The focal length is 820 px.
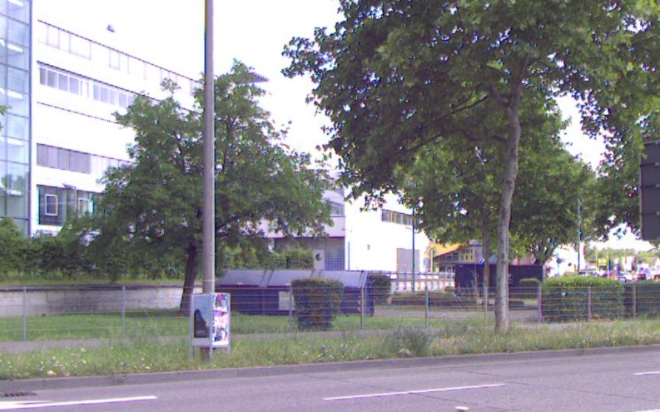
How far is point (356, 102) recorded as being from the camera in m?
19.2

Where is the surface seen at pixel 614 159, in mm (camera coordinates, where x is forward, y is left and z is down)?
(40978, -14116, -2175)

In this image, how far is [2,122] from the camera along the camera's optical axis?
14.9 metres

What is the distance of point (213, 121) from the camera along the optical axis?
3160 centimetres

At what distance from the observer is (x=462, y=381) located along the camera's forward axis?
1146cm

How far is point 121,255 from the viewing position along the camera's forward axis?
3640cm

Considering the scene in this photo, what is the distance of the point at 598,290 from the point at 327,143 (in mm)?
11883

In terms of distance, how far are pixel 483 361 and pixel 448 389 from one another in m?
3.98

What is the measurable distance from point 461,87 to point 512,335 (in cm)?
545

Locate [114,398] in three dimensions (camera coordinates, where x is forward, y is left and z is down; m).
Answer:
(10.10, 2.70, 2.31)

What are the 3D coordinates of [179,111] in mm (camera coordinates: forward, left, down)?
(30551, 5593, -3336)

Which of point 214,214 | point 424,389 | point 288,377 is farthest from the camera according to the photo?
point 214,214

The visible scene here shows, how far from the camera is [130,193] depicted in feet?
98.4

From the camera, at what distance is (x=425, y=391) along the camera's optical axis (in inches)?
406

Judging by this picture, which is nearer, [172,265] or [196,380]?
[196,380]

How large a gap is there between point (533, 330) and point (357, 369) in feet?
21.9

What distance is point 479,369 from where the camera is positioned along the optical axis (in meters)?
12.8

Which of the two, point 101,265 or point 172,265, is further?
point 172,265

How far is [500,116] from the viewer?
2154 cm

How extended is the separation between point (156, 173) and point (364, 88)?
490 inches

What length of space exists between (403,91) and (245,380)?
10.5 m

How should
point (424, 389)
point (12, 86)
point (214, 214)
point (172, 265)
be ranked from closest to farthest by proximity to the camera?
point (424, 389), point (12, 86), point (214, 214), point (172, 265)

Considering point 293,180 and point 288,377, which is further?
point 293,180
